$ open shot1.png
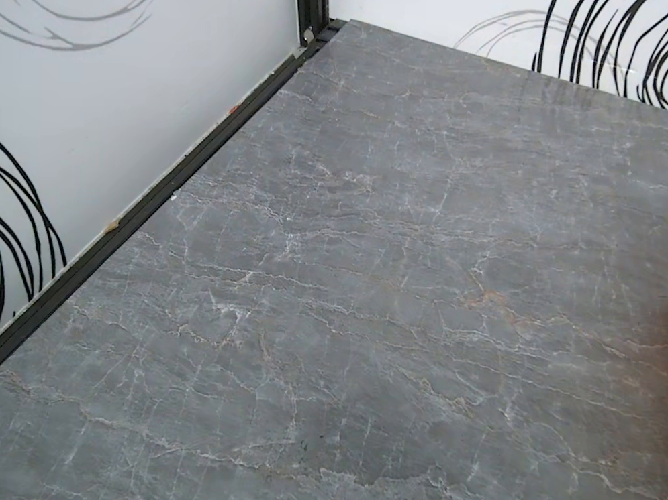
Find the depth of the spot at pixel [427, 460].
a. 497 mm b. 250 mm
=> b
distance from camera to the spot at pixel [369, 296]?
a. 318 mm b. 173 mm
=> a
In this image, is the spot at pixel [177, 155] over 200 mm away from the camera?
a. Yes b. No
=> a
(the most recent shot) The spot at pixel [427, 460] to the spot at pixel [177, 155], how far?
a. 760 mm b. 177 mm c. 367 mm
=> c
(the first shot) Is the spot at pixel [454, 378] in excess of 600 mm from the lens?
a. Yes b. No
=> b
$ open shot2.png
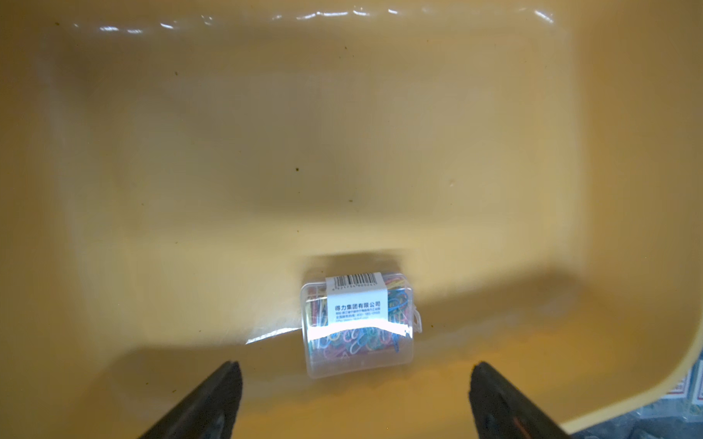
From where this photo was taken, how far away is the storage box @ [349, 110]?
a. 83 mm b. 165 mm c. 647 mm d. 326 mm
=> b
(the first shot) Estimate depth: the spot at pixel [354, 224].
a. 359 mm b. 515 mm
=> a
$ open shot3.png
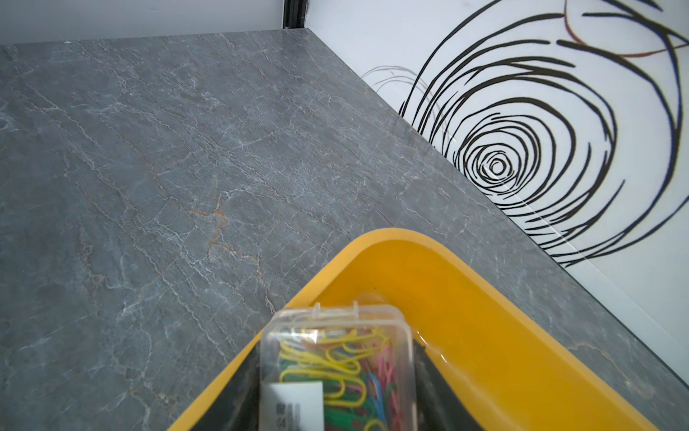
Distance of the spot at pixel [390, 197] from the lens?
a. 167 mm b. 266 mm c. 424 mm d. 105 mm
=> b
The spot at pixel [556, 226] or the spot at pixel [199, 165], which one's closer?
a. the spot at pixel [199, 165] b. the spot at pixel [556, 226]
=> a
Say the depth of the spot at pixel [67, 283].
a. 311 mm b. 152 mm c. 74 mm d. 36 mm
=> b
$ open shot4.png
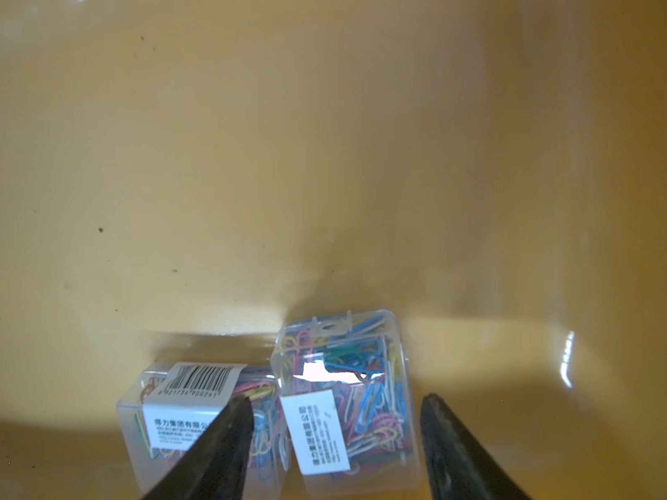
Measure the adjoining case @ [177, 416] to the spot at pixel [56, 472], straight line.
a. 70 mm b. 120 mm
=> b
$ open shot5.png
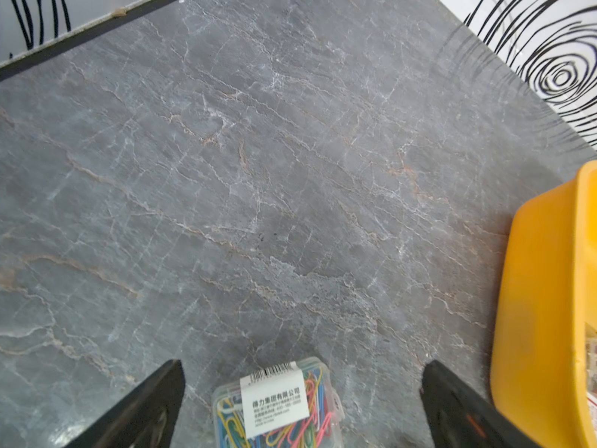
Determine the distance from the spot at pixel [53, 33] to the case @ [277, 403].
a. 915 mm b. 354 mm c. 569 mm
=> b
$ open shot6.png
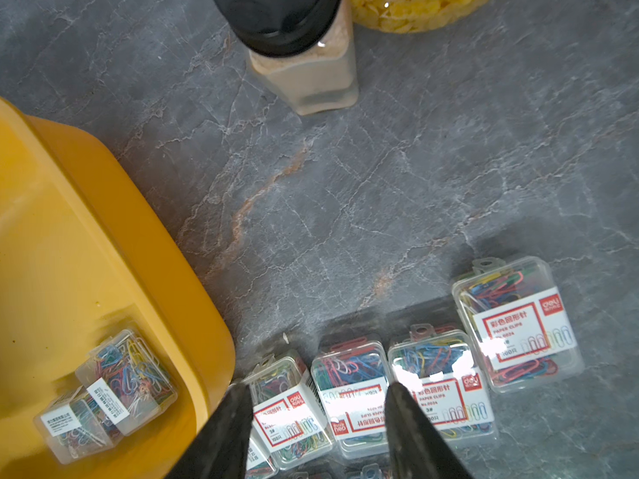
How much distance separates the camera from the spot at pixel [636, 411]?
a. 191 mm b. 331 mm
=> a
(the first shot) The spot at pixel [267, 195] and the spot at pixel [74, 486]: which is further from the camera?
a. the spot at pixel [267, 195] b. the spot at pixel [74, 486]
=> a
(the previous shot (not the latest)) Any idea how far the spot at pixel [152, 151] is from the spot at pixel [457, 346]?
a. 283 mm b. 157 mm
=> a
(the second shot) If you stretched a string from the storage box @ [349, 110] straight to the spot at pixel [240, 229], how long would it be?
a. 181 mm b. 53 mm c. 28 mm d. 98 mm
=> d
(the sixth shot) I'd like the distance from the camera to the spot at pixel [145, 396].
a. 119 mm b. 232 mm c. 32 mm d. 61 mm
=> b
